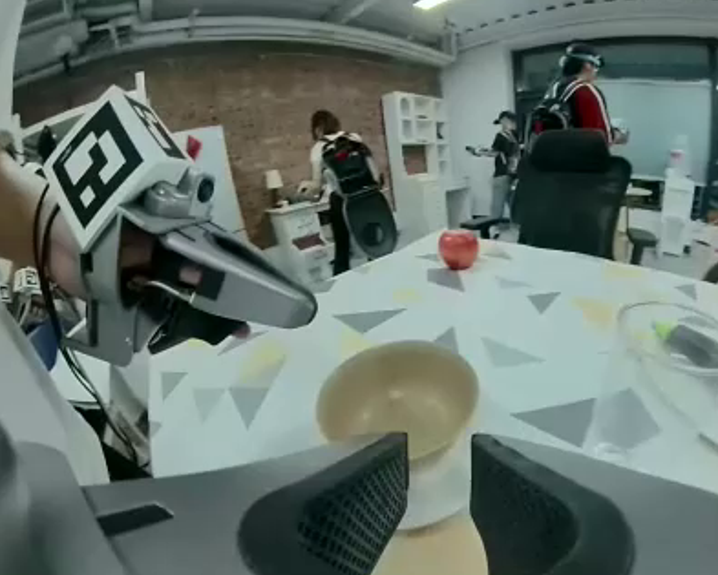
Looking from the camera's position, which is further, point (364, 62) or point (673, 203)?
point (364, 62)

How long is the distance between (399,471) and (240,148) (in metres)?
3.306

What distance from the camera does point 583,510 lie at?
38mm

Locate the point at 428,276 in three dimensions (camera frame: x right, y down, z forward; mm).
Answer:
(125, -21, 496)

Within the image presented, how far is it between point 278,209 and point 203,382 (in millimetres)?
2740

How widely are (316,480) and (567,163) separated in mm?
1329

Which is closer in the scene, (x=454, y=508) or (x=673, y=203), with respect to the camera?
(x=454, y=508)

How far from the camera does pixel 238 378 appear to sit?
13.19 inches

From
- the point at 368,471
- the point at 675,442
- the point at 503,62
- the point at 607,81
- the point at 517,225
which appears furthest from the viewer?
the point at 503,62

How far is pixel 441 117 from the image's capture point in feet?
11.990

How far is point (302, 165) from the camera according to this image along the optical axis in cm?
312.8

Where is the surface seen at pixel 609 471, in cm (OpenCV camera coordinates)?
(6.7, 5.4, 4.8)

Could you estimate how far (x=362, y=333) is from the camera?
0.370m

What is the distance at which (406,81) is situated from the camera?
348.8cm

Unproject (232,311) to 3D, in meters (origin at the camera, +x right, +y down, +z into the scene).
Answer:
(-0.080, 0.014, 0.177)

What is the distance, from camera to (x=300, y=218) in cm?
277.6

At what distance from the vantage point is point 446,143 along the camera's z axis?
3.823 m

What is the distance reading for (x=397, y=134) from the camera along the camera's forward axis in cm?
339.7

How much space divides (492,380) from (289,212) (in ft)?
8.983

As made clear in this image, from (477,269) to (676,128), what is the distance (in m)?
3.650

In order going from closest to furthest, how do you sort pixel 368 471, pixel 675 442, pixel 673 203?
pixel 368 471 → pixel 675 442 → pixel 673 203

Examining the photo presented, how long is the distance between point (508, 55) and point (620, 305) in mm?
4360
